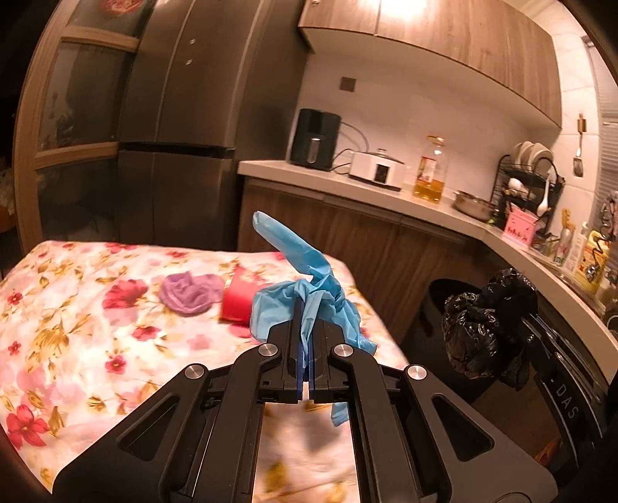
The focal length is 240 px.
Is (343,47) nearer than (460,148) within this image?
Yes

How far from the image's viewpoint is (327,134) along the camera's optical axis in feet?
3.499

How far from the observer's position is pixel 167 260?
0.382 m

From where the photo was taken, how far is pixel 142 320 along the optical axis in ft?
0.792

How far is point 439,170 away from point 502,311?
110.9cm

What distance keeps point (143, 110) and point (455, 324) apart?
1.203m

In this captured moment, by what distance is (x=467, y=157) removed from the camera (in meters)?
1.107

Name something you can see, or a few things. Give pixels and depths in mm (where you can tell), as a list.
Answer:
- purple crumpled wad [189,292]: 284 mm
- red cup [238,300]: 277 mm
- blue glove [309,294]: 119 mm
- floral tablecloth [77,329]

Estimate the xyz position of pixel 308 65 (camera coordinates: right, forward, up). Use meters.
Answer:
(0.012, 1.125, 1.096)

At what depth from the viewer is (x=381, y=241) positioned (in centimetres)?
84.1

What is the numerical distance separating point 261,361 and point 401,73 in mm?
1536

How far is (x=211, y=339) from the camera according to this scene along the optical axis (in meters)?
0.256

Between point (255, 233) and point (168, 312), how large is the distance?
690 millimetres

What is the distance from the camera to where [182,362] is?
0.690 feet

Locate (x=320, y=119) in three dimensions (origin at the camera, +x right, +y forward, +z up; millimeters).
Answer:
(70, 1028, 617)

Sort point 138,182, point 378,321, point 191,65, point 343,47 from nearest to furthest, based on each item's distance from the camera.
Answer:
point 378,321 < point 191,65 < point 138,182 < point 343,47

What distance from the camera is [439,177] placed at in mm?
1008

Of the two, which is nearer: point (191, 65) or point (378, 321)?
point (378, 321)
